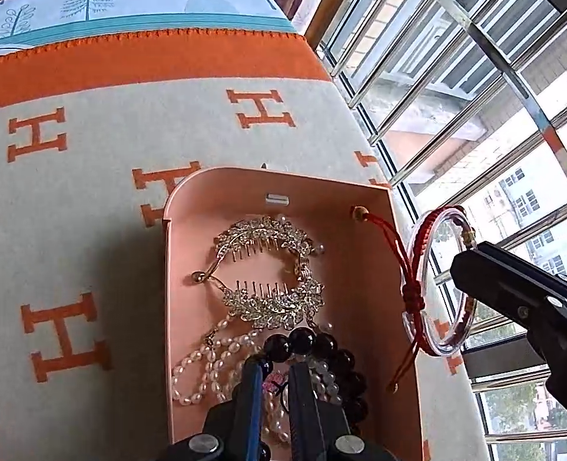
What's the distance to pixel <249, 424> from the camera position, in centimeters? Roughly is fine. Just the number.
8

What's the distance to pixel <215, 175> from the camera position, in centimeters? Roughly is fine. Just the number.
19

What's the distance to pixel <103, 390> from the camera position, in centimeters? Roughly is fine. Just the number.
16

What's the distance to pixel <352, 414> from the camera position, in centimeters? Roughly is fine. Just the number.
19

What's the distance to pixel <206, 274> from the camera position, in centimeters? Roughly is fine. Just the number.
20

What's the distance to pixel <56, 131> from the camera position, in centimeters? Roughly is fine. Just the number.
22

